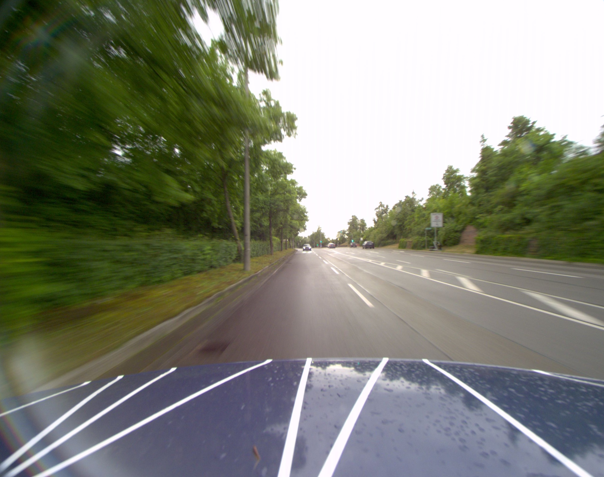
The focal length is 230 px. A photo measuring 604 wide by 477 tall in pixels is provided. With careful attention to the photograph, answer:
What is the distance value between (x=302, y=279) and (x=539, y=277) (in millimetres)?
9689

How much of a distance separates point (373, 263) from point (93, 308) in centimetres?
1495

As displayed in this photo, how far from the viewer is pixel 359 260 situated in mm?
18828

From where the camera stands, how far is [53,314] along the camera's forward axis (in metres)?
3.68

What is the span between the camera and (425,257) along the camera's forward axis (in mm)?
19477

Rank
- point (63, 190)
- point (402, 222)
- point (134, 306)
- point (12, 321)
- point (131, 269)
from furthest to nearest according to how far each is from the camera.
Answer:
point (402, 222), point (63, 190), point (131, 269), point (134, 306), point (12, 321)

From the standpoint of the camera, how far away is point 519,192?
16127mm

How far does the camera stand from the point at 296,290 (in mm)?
8075

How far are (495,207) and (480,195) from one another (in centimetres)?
160

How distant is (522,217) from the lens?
49.4ft

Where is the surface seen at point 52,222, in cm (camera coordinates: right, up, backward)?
(-754, 47, -716)

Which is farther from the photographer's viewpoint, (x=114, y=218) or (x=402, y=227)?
(x=402, y=227)

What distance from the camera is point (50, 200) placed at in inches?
298

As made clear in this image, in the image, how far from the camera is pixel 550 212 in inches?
519

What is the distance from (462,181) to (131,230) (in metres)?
57.1

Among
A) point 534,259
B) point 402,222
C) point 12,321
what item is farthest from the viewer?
point 402,222

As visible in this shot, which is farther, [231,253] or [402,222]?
[402,222]

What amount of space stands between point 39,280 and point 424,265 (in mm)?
15658

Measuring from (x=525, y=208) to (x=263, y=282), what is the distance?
751 inches

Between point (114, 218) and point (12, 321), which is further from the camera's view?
point (114, 218)

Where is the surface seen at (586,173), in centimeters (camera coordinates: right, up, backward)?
(1551, 352, -1184)

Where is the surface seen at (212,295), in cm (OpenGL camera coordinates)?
(-235, -154, -605)

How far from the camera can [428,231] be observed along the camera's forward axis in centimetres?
2924
